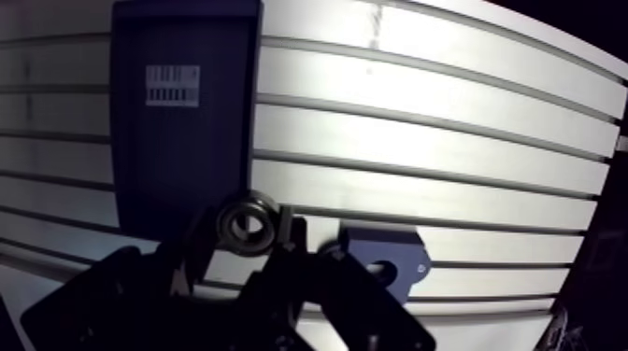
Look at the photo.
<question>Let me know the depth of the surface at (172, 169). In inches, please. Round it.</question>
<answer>I'd say 12 in.</answer>
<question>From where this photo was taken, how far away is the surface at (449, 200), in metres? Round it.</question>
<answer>That's 0.34 m.</answer>
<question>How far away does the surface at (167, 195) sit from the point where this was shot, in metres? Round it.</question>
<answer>0.32 m, roughly.</answer>
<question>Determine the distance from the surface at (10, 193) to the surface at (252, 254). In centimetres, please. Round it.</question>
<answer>36 cm</answer>
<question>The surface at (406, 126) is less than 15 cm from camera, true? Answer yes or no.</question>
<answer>No</answer>
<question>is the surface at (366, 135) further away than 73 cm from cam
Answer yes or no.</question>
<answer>No</answer>
